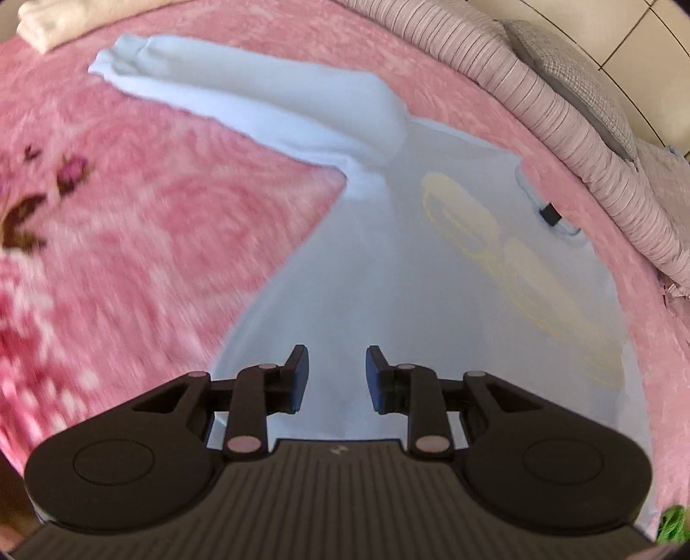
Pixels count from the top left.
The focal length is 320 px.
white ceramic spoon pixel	not found
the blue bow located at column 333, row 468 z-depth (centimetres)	can't see any blue bow
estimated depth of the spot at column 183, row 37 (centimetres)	27.7
